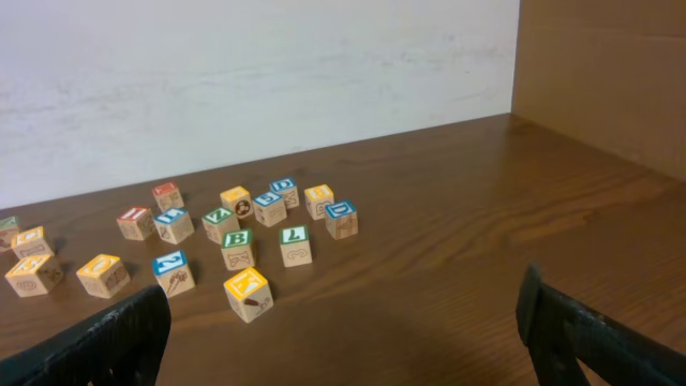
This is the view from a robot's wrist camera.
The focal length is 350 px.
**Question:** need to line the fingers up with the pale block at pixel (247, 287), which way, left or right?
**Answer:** Left

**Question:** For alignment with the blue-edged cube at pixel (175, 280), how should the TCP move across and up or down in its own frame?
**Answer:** 16.1cm left and 14.7cm down

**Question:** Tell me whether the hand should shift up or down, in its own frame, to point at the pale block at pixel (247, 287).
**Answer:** Down

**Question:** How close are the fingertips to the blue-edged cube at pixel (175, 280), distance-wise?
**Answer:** Approximately 29.4cm

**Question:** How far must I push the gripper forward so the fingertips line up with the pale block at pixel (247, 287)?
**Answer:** Approximately 16.8cm

